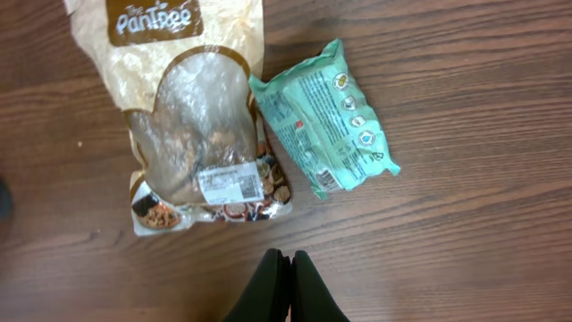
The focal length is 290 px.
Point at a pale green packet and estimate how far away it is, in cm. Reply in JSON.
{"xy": [318, 113], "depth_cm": 21.8}
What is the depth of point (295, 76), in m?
0.20
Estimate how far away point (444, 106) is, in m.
0.23
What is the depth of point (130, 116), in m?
0.22
